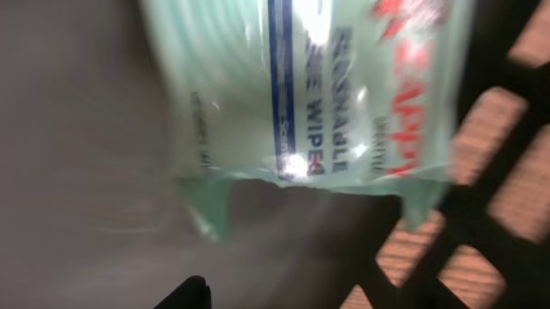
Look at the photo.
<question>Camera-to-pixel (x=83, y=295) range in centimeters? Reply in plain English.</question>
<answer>It's 17.8 centimeters away.</answer>
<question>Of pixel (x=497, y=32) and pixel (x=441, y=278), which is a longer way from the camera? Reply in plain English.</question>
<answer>I'd go with pixel (x=441, y=278).</answer>
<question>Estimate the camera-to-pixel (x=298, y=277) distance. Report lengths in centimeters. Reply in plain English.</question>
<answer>Roughly 18.9 centimeters from the viewpoint.</answer>
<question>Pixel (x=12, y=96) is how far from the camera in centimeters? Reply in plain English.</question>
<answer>14.0 centimeters or so.</answer>
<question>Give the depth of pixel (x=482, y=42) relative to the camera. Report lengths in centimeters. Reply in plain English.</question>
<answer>15.0 centimeters or so.</answer>
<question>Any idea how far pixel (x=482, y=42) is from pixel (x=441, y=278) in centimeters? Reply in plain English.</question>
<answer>Estimated: 11.5 centimeters.</answer>
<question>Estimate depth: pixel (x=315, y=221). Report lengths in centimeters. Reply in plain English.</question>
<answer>Maybe 17.6 centimeters.</answer>
